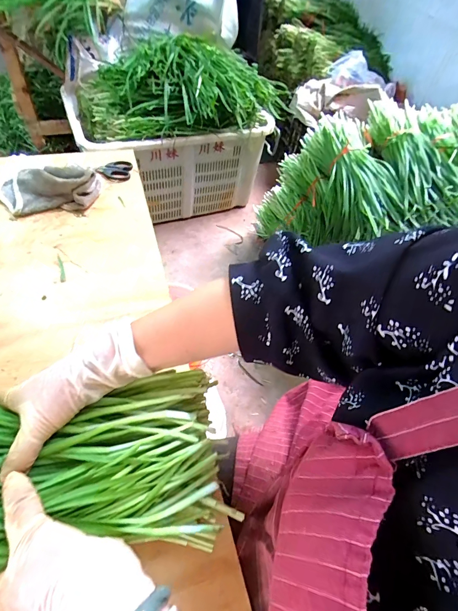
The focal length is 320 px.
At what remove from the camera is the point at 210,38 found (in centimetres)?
102.3

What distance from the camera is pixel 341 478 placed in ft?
0.642

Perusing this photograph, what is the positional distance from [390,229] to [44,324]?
0.717 m

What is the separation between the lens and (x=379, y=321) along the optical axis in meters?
0.209

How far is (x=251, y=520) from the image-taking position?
0.344 m

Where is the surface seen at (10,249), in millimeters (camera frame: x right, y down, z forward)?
(-339, -87, 501)

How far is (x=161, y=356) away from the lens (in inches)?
11.08

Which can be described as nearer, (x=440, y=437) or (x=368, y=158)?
(x=440, y=437)

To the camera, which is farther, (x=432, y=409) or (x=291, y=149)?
(x=291, y=149)

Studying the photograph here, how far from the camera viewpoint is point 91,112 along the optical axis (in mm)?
1072

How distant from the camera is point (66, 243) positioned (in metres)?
0.524

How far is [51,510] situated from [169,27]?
1.575 meters

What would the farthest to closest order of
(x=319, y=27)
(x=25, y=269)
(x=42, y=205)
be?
(x=319, y=27) > (x=42, y=205) > (x=25, y=269)

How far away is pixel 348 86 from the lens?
4.734 ft

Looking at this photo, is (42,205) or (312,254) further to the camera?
(42,205)

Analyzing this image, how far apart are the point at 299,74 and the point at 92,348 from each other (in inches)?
71.27

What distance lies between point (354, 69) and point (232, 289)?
1.671 m

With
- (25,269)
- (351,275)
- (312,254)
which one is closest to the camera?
(351,275)

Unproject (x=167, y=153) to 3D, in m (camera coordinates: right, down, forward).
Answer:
(-0.207, -0.510, 1.086)

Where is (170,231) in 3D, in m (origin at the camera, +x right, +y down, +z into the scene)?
(-0.240, -0.301, 1.322)

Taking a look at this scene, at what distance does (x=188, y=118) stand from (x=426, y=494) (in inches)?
43.88

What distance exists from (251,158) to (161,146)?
38.4cm

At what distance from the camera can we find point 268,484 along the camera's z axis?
36.7 cm
